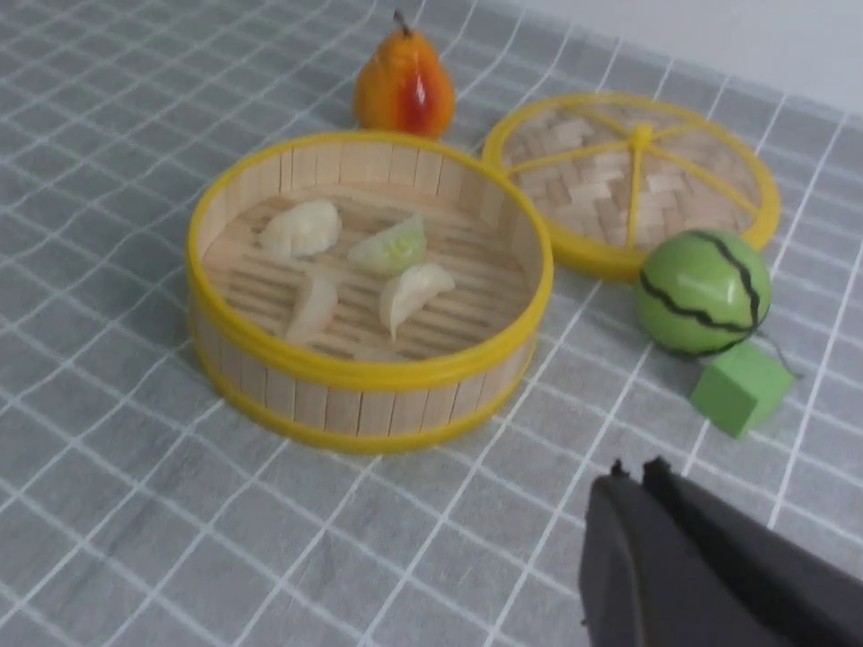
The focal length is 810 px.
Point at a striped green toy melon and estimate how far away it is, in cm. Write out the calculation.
Pixel: (705, 277)
Endpoints: (698, 230), (708, 354)
Size in pixels = √((708 − 698)² + (354 − 230)²) = 124 px
True size ≈ 7.4 cm
Depth = focal length × true size / size in pixels = 810 × 7.4 / 124 = 48.3 cm
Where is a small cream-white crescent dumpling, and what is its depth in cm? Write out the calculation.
Pixel: (301, 232)
Endpoints: (260, 244), (339, 218)
Size in pixels = √((339 − 260)² + (244 − 218)²) = 83 px
True size ≈ 5.4 cm
Depth = focal length × true size / size in pixels = 810 × 5.4 / 83 = 52.7 cm
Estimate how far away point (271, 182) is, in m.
0.555
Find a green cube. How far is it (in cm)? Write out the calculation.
Pixel: (744, 380)
Endpoints: (716, 426), (765, 352)
Size in pixels = √((765 − 716)² + (426 − 352)²) = 89 px
True size ≈ 5.1 cm
Depth = focal length × true size / size in pixels = 810 × 5.1 / 89 = 46.4 cm
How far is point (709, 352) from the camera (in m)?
0.491
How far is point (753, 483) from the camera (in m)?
0.454
